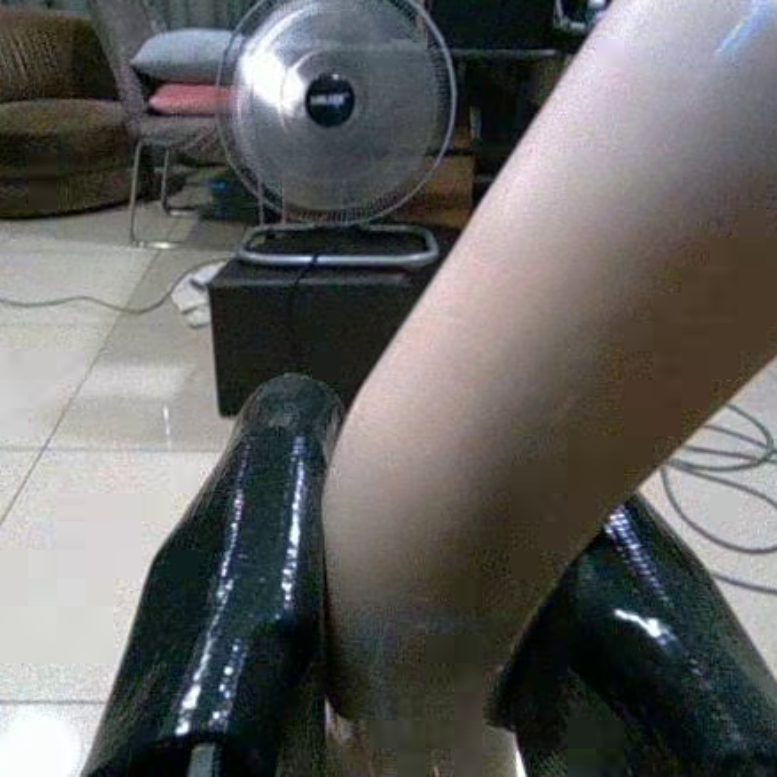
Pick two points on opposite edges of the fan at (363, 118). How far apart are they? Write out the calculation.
True size ≈ 40.6 cm
Opposite edges: (219, 118), (453, 118)
Size in pixels = 453 - 219 = 234 px
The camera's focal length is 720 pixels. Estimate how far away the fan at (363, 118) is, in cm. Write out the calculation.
Depth = focal length × true size / size in pixels = 720 × 40.6 / 234 = 124.9 cm
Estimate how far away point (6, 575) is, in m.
1.011
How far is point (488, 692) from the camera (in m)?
0.066
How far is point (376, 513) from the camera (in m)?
0.059
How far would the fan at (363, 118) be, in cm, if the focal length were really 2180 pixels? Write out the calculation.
Depth = focal length × true size / size in pixels = 2180 × 40.6 / 234 = 378.2 cm
